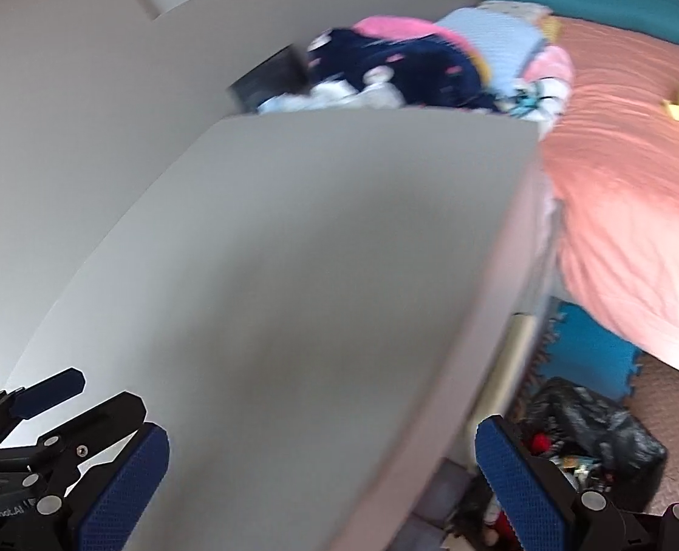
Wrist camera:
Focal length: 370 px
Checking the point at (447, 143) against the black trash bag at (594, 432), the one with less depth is the point at (447, 143).
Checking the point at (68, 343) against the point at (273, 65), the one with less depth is the point at (68, 343).
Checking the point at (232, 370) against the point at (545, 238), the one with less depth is the point at (232, 370).
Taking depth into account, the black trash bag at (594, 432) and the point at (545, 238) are 395 mm apart.
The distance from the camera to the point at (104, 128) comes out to 426 mm.
